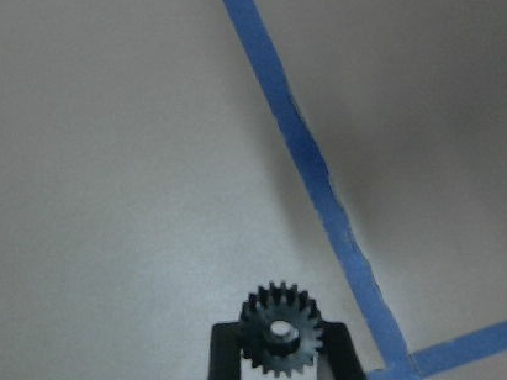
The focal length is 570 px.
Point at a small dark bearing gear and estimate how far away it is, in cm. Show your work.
Pixel: (280, 322)
Opposite edges: (281, 283), (281, 371)
Size in pixels = 371 − 283 = 88 px
Physical size ≈ 2.4 cm
Distance from the camera = focal length × physical size ÷ size in pixels = 570 × 2.4 ÷ 88 = 15.5 cm
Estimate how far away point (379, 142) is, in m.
0.20
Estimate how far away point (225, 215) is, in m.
0.21
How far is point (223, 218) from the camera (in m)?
0.21
